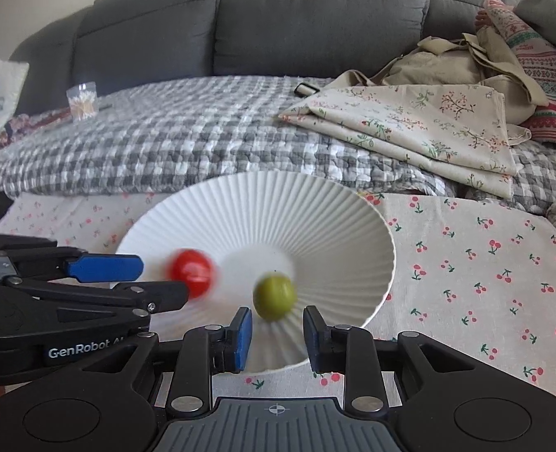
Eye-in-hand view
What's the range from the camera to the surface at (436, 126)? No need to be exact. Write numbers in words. Thirty-eight centimetres.
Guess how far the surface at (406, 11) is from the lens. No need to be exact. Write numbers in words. Sixty centimetres.
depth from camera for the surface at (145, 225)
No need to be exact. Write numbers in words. Twenty-six centimetres.
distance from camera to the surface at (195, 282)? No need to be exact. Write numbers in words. Twenty centimetres.
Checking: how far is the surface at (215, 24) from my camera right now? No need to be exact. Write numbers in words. Seventy-seven centimetres.
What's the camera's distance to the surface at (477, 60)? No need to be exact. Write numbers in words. Forty-four centimetres.
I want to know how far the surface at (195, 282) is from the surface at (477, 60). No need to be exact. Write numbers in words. Sixty-two centimetres.
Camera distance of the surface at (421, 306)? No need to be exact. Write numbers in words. Twenty-one centimetres.
